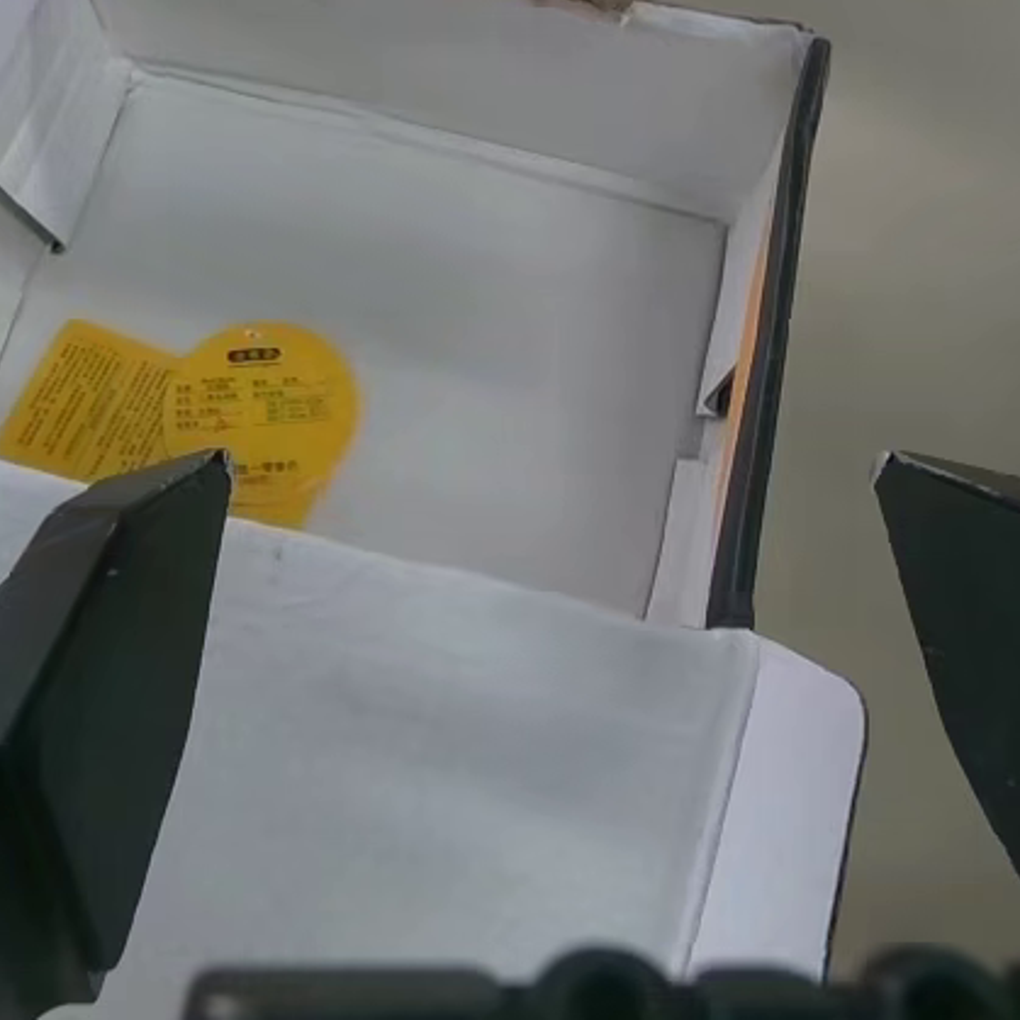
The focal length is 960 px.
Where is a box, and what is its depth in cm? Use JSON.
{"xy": [161, 130], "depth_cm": 25.8}
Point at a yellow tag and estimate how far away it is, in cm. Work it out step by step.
Location: (83, 422)
Edges: (29, 384), (161, 428)
Size in the image = √((161 − 29)² + (428 − 384)²) = 139 px
Real size ≈ 3.5 cm
Depth = focal length × real size / size in the image = 960 × 3.5 / 139 = 24.2 cm
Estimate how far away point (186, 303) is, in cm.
24.0
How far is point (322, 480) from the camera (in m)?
0.225
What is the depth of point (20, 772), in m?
0.060
